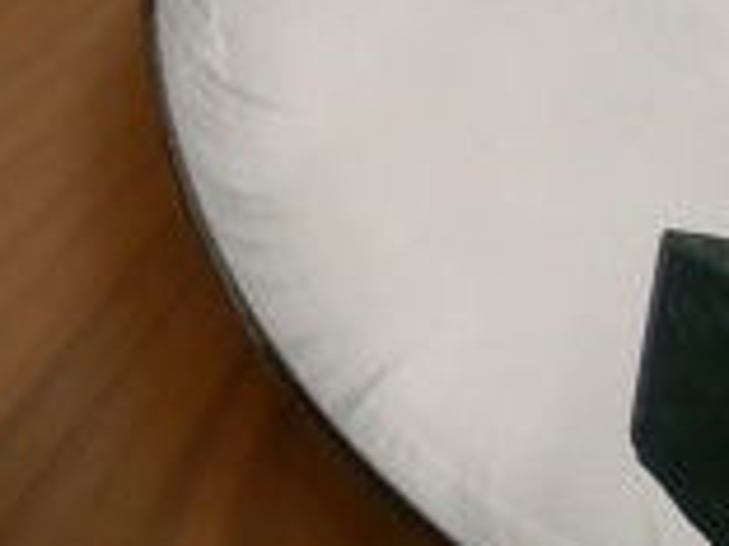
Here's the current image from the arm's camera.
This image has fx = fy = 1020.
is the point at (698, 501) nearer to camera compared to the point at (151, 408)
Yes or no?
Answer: yes
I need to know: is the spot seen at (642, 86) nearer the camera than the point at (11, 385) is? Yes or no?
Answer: no
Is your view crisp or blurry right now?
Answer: It is rather blurry, with little fine detail visible.
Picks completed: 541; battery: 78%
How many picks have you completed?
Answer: I have completed 541 picks.
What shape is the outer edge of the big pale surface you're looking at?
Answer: Its outer edge is curved, like part of a circle.
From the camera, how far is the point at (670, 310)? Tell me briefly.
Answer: I'd estimate 4.1 inches.
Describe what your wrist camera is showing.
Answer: I see a large pale, rounded surface with creases along its dark rim, brown wood-like streaks to the left, and a dark angular object at the right edge.
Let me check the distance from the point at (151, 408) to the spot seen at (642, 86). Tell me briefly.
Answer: About 4.4 inches apart.
